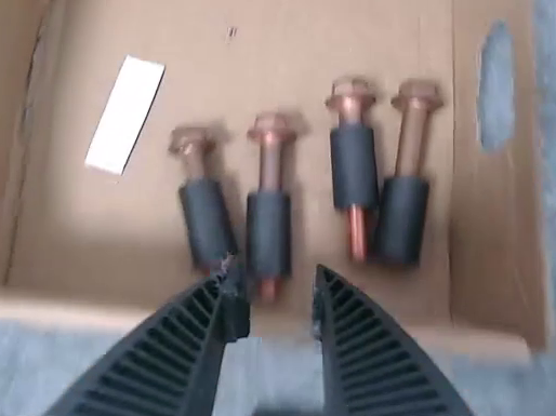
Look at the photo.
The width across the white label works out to 19 millimetres.
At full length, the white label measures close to 53 millimetres.
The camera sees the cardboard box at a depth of 225 millimetres.
